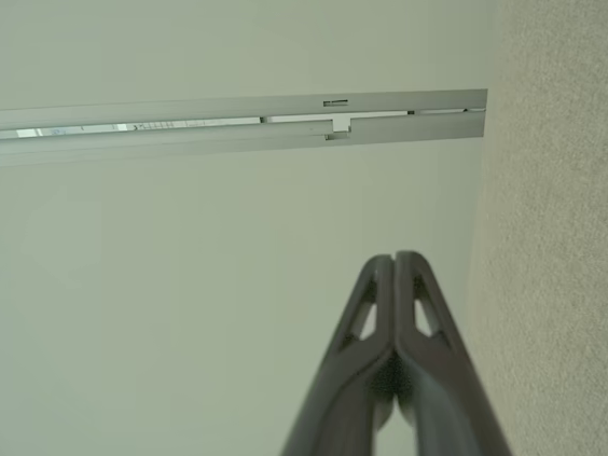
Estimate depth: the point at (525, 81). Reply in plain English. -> The distance from the camera to the point at (525, 81) is 12.2 in.
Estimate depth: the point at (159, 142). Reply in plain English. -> The distance from the camera to the point at (159, 142) is 30.0 in.
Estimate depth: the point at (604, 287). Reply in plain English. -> The distance from the camera to the point at (604, 287) is 8.8 in.
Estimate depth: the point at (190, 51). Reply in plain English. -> The distance from the camera to the point at (190, 51) is 27.9 in.
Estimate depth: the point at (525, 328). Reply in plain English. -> The distance from the camera to the point at (525, 328) is 12.6 in.
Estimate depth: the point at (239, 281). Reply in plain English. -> The distance from the camera to the point at (239, 281) is 35.4 in.
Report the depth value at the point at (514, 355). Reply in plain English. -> The point at (514, 355) has a depth from the camera of 13.6 in.
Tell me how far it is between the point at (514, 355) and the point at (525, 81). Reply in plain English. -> The straight-line distance between the point at (514, 355) and the point at (525, 81) is 7.1 in.
